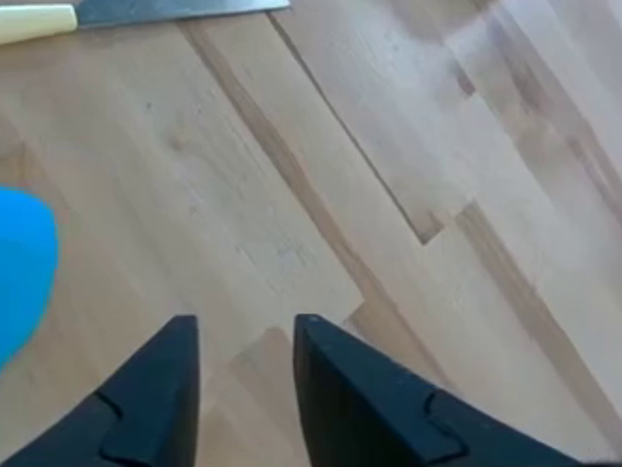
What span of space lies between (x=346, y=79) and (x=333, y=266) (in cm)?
9.4

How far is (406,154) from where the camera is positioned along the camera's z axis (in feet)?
1.048

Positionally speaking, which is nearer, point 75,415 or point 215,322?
point 75,415

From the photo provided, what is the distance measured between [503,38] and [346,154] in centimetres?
13.4

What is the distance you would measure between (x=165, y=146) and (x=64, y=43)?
6.0 centimetres

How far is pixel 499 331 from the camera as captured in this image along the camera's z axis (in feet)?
1.079

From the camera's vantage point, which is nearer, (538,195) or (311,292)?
(311,292)

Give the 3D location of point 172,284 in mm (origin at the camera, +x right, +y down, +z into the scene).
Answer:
(-57, 21, 247)

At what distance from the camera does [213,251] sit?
25.9cm

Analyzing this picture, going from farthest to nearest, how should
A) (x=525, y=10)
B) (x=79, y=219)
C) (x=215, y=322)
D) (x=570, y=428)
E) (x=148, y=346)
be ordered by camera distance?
(x=525, y=10)
(x=570, y=428)
(x=215, y=322)
(x=79, y=219)
(x=148, y=346)

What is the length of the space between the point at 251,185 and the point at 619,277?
0.753ft

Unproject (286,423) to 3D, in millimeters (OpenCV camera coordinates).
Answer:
(-11, 81, 262)

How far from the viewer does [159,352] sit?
0.282ft

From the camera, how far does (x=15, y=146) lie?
0.224 meters

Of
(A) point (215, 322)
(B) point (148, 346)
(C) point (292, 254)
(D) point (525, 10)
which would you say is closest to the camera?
(B) point (148, 346)

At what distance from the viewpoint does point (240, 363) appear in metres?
0.256

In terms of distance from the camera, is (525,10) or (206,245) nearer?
(206,245)

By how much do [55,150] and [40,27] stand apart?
0.050m

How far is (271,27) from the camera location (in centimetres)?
29.4

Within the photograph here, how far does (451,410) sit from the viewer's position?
75 mm

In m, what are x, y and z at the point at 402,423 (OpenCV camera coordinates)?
(0.010, 0.021, 0.070)

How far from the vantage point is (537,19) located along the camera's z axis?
38.5 cm

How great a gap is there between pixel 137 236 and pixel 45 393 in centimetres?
7.1
